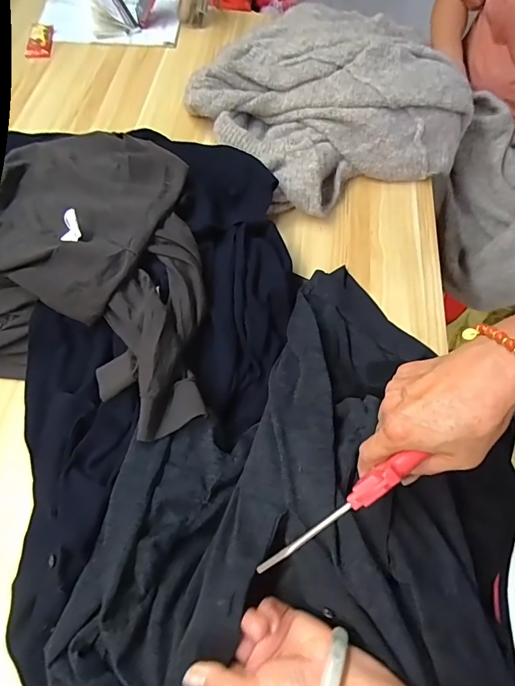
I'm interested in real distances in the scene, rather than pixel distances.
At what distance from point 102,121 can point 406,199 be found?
576 millimetres

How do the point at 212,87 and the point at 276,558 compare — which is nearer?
the point at 276,558

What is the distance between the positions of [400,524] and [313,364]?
0.19 meters

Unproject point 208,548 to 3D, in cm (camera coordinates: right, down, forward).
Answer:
(-5.2, 21.8, 44.3)

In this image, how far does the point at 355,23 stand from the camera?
2.441 feet

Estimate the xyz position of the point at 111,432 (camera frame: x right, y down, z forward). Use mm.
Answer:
(-166, 102, 474)

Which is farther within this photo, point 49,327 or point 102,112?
point 102,112

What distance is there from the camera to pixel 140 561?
1.343ft

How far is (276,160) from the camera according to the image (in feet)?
2.18

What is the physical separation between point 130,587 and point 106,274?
34.1cm

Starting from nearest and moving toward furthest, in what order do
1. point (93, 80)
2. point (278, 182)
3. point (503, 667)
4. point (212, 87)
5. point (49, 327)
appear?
point (503, 667)
point (49, 327)
point (278, 182)
point (212, 87)
point (93, 80)

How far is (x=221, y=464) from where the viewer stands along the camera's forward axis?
0.46 m

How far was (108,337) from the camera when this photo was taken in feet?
1.74

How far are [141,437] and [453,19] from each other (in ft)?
3.53

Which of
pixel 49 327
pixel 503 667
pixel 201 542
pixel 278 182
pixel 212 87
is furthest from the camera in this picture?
pixel 212 87

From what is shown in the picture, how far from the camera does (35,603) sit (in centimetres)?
41.4

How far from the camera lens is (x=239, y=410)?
1.685 feet

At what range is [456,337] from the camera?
135.5 centimetres

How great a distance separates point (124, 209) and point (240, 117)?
312 mm

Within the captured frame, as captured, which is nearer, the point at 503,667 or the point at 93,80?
the point at 503,667

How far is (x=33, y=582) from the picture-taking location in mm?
424

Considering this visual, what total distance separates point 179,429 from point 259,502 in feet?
0.40

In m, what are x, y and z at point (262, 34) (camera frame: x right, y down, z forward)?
(0.010, -0.556, 0.752)
